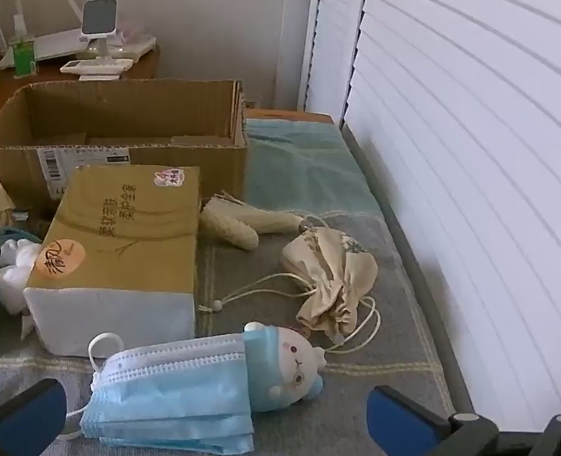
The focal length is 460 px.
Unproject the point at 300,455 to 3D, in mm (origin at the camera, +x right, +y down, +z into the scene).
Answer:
(14, 122, 234)

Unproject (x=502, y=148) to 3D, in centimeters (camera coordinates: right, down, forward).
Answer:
(14.2, -5.3, 27.3)

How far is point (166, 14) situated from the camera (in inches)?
38.30

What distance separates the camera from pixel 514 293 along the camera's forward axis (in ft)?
0.836

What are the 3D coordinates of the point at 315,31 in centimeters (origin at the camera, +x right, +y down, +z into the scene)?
(8.4, -42.5, 95.4)

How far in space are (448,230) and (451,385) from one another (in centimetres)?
11.5

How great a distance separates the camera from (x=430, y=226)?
0.374 meters

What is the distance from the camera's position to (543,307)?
22.7 cm

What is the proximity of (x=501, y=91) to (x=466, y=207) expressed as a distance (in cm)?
8.7

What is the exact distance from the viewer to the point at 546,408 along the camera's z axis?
8.26 inches

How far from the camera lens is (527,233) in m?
0.247

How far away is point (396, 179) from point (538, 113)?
216 mm

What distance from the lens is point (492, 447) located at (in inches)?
3.05

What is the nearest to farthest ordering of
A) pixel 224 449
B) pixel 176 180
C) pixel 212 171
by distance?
pixel 224 449
pixel 176 180
pixel 212 171

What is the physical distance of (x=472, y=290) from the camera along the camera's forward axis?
303 mm

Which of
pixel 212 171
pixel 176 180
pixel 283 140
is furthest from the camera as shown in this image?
pixel 283 140

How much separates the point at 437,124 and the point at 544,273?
17.1cm

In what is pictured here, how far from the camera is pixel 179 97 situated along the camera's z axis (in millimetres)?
463

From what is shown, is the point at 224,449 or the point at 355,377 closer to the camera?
the point at 224,449

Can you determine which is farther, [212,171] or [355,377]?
[212,171]

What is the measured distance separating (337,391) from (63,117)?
388mm

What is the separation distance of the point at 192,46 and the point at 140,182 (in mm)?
824

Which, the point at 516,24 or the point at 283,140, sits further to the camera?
the point at 283,140
